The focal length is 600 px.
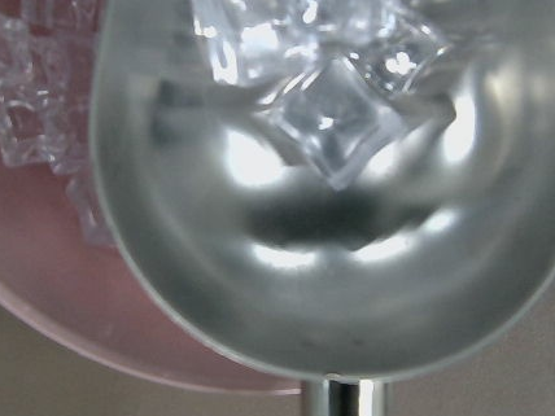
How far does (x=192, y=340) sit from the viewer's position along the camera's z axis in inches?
6.09

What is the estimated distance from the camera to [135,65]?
0.16m

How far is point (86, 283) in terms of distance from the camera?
16.6 centimetres

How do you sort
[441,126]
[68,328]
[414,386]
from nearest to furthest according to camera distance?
1. [68,328]
2. [441,126]
3. [414,386]

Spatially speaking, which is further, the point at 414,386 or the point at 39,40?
the point at 414,386

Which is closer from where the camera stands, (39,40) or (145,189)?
(145,189)

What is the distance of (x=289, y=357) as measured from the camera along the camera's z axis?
0.422 ft

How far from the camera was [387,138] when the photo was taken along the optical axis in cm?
16.3

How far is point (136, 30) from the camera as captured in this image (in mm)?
161

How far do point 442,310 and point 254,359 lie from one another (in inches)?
1.77

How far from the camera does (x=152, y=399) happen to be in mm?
238

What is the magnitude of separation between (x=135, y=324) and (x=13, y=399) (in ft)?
0.35

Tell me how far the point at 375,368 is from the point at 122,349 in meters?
0.06

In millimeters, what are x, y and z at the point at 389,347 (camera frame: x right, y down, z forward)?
(24, 30, 129)

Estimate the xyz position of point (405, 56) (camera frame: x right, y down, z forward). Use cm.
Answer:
(3.6, -4.3, 16.9)

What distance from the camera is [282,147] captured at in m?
0.16

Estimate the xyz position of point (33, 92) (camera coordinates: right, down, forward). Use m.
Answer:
(-0.070, -0.033, 0.173)

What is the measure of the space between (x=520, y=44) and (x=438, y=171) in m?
0.04

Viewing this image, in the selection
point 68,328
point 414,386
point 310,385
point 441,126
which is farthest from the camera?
point 414,386

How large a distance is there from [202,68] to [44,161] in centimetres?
5.5

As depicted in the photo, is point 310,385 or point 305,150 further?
point 305,150

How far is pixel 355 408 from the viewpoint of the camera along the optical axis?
0.11 m

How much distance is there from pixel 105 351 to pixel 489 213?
3.99 inches
